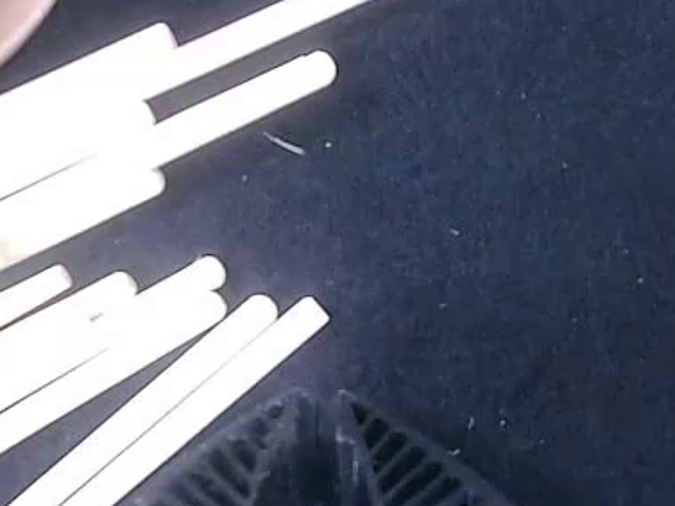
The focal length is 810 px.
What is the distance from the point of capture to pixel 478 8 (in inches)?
5.50

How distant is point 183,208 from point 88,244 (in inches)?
0.71

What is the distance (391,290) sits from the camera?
5.35 inches

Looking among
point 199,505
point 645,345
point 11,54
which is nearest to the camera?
point 199,505

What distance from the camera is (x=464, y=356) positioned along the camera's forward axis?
133 millimetres

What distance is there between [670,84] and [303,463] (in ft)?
0.278

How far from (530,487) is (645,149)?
0.191 feet

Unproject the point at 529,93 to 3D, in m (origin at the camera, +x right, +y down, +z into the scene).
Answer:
(0.032, -0.026, 0.136)

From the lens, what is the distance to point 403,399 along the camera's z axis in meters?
0.134

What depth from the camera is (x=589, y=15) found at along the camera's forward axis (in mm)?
136

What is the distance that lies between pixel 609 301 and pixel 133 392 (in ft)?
0.267

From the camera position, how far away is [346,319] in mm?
137

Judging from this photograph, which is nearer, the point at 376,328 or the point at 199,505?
the point at 199,505

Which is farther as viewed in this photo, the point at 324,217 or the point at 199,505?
the point at 324,217

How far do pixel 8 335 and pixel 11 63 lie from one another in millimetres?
49

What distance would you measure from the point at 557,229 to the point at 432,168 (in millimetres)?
23

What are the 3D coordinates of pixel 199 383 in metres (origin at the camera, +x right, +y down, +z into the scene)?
(-0.023, 0.022, 0.138)

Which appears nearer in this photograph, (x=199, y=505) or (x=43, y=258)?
(x=199, y=505)

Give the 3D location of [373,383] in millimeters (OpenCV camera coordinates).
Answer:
(6, 22, 135)

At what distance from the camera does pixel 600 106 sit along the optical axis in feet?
0.440

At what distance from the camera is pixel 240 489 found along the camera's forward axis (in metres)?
0.107

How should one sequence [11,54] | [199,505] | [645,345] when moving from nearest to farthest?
[199,505] → [645,345] → [11,54]

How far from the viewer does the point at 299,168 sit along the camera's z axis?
0.141 meters
